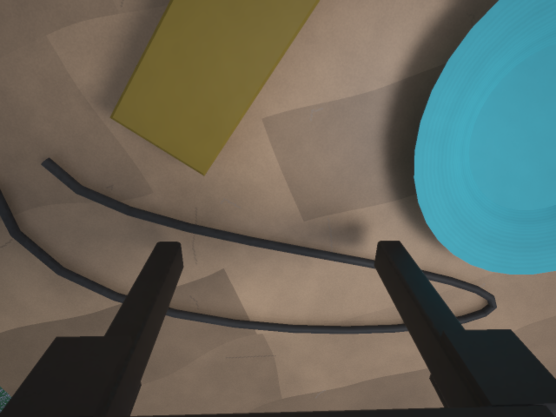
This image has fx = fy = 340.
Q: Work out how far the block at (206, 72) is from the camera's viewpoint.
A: Approx. 4.8 inches
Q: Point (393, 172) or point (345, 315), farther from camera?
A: Point (345, 315)
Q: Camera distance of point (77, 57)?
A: Approx. 5.3 inches
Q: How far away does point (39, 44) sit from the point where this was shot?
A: Approx. 5.2 inches
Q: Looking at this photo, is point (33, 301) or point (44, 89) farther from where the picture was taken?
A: Point (33, 301)
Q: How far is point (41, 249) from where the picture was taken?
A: Approx. 6.5 inches
